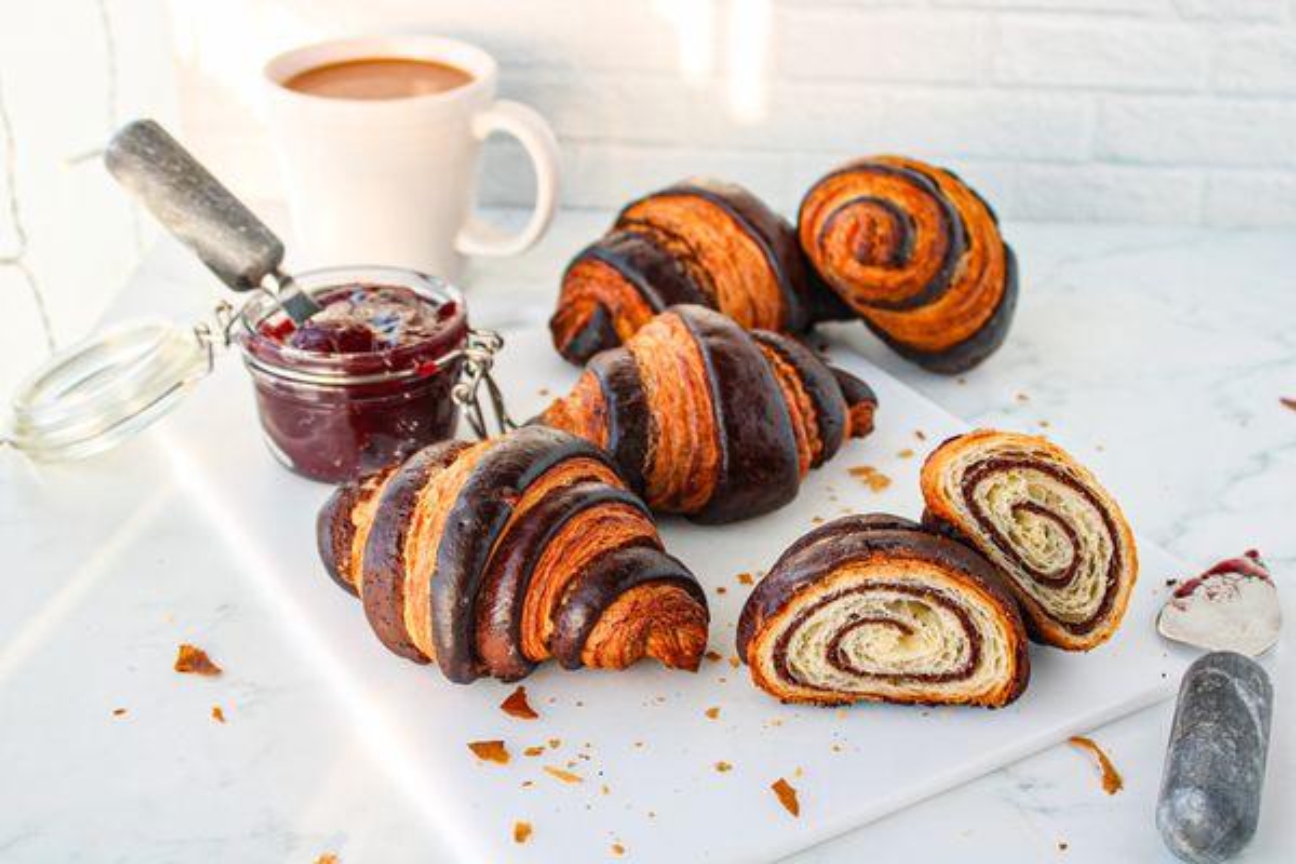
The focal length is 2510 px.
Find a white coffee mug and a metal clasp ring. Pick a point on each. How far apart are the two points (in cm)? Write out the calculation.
White coffee mug: pixel (400, 160), depth: about 103.0 cm
Metal clasp ring: pixel (482, 376), depth: about 93.9 cm
Gap across the image: about 9.9 cm
Depth gap = 103.0 - 93.9 = 9.1 cm
Total distance = sqrt(gap across the image^2 + depth gap^2) = sqrt(9.9^2 + 9.1^2) = 13.4 cm
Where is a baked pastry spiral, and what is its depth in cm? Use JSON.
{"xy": [513, 560], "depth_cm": 80.1}
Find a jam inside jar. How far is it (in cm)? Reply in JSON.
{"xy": [357, 370], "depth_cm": 90.4}
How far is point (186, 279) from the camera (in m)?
1.11
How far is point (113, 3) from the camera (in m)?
1.14
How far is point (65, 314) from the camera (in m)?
1.14
